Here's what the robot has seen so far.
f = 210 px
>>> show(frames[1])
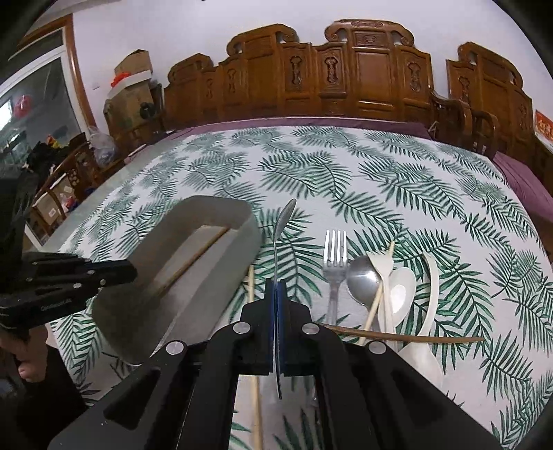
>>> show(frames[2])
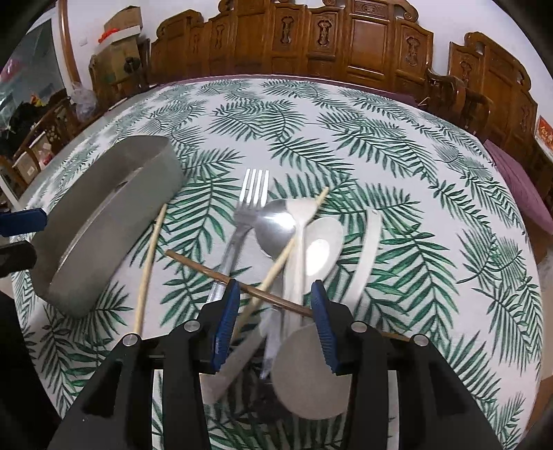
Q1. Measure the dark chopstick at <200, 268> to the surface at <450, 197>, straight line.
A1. 29.0 centimetres

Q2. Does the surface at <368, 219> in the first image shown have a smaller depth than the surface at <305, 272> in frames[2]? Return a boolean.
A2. false

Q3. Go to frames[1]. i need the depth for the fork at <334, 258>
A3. 22.8 centimetres

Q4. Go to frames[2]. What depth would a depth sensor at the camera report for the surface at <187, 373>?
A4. 5.4 centimetres

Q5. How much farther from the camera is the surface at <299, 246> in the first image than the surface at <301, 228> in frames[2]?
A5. 9.6 centimetres

